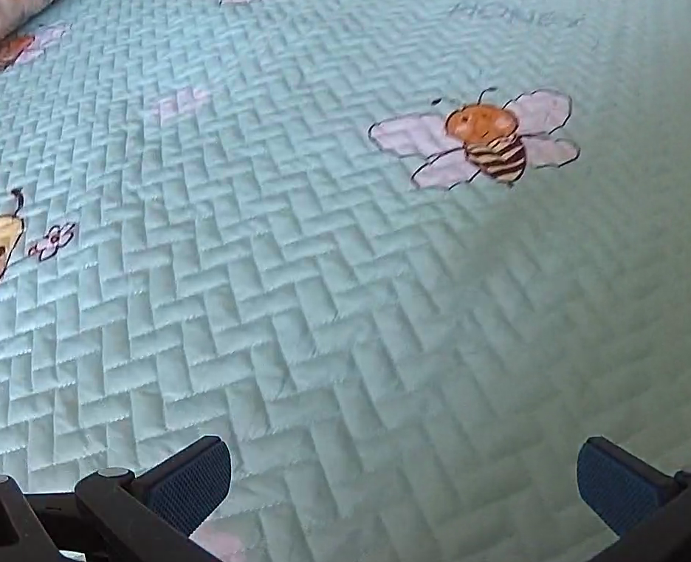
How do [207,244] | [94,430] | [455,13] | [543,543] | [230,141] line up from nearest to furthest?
[543,543] < [94,430] < [207,244] < [230,141] < [455,13]

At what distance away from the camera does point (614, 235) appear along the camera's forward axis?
0.291 meters

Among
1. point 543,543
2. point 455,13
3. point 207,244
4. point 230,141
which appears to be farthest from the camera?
point 455,13

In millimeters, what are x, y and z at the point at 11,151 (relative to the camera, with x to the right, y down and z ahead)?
(-299, -117, 415)

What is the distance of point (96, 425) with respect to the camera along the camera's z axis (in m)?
0.244

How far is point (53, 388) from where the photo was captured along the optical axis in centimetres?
26.0

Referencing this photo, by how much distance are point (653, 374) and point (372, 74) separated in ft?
1.019

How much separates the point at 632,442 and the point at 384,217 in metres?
0.181

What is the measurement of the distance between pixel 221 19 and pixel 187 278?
0.355 metres

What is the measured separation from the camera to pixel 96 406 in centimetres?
25.1

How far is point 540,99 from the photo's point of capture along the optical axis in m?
0.384

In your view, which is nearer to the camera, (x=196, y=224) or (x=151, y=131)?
(x=196, y=224)

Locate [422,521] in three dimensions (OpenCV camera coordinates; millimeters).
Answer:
(29, 96, 203)

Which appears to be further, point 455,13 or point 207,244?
point 455,13

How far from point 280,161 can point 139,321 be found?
142 millimetres

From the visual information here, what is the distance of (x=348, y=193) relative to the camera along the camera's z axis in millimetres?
331

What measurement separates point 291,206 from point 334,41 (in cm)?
21.8

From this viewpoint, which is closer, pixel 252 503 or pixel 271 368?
pixel 252 503

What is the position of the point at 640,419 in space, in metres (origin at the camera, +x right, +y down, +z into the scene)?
(0.133, 0.062, 0.219)

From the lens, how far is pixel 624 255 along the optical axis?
28.1 cm

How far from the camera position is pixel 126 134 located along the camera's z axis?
15.86 inches

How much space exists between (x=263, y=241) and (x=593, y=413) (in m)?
0.197

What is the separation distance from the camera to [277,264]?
0.982ft
